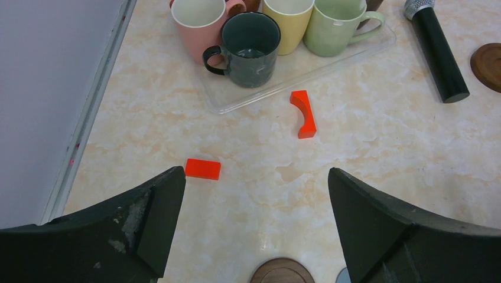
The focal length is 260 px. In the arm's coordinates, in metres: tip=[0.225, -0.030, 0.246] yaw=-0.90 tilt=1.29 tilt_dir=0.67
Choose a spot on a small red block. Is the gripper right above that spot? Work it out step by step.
Small red block: at (204, 169)
Going straight down, the gripper lands at: (252, 222)
Error right in the picture ≈ -0.072 m
Error up in the picture ≈ 0.073 m
Picture right, in the arm's axes = (cos(yaw), sin(yaw)) = (cos(-0.90), sin(-0.90)) = (0.622, -0.783)
Picture up, in the arm's axes = (-sin(yaw), cos(yaw)) = (0.783, 0.622)
Move = error right × picture right + error up × picture up = -0.072 × (0.622, -0.783) + 0.073 × (0.783, 0.622) = (0.012, 0.102) m
New position = tip + move = (0.225, -0.030) + (0.012, 0.102) = (0.237, 0.072) m
Length of the move = √(0.012² + 0.102²) = 0.103 m
Lined up (within 0.02 m)? 0.103 ≥ 0.02, so no
